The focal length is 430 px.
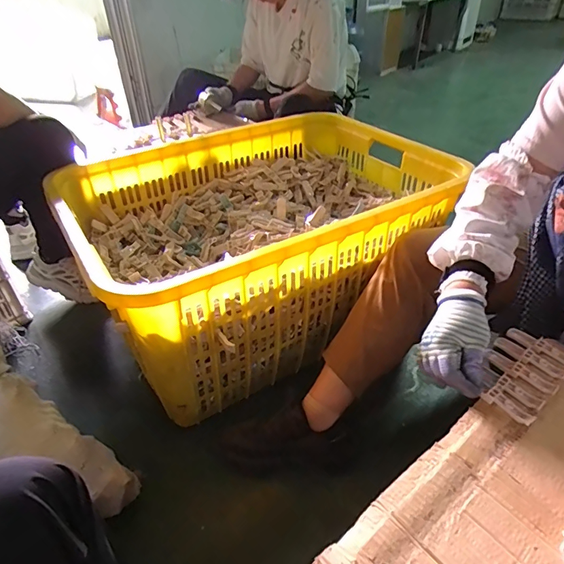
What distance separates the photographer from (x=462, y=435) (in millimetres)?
537

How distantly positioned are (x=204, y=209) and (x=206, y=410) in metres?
0.538

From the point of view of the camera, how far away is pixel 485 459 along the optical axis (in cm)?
51.1

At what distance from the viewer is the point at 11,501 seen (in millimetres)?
336

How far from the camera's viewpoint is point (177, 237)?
1.116 m

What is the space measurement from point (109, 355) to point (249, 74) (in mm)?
1257

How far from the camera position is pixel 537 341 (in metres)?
0.654

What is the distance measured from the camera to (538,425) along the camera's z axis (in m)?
0.542

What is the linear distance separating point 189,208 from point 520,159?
77.8cm

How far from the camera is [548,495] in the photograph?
0.476m

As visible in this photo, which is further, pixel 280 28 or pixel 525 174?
pixel 280 28

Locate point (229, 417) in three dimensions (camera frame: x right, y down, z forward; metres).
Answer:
(-0.109, 0.280, 0.881)

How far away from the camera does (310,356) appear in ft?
3.135

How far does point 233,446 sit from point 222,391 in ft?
0.361

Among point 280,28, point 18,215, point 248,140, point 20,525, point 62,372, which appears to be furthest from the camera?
point 280,28

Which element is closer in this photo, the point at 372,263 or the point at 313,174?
the point at 372,263

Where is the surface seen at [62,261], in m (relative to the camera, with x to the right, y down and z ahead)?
(-0.598, -0.056, 1.163)

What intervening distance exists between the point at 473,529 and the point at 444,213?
2.158ft

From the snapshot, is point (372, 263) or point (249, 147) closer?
point (372, 263)

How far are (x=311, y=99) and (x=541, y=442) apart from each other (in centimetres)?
130.7

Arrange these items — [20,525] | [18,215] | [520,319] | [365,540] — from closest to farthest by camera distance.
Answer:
[20,525] < [365,540] < [520,319] < [18,215]

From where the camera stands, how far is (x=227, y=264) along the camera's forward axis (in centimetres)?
65.0

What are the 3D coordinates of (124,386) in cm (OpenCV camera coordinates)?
(-37.0, 24.4, 99.9)
